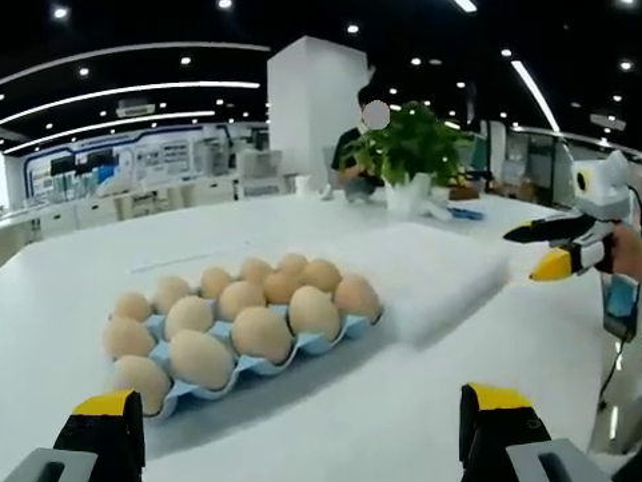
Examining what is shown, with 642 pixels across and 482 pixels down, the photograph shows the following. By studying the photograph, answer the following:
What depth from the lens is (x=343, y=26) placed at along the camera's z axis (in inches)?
118.48

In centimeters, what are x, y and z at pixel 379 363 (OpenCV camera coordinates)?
(5.1, 10.2, 21.9)

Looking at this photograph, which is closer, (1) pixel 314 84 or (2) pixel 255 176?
(2) pixel 255 176

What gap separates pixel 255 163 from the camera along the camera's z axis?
2.977 meters

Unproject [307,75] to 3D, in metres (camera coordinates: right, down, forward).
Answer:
(-0.125, -2.101, 3.156)

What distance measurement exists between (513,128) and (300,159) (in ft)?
16.907

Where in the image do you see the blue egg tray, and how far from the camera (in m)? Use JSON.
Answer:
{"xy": [259, 367], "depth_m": 0.178}

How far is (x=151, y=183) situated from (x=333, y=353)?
3.076 meters

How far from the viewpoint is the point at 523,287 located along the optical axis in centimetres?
34.6

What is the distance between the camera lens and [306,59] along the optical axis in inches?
122.00

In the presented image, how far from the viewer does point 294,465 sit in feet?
0.411

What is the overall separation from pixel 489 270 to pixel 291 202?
838 millimetres

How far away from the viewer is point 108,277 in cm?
38.5

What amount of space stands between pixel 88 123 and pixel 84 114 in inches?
10.56

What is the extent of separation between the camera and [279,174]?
316.2cm

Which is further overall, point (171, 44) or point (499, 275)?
point (171, 44)

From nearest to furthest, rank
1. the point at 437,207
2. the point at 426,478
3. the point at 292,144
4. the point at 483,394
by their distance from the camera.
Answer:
the point at 483,394
the point at 426,478
the point at 437,207
the point at 292,144

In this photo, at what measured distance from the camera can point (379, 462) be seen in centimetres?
12.6
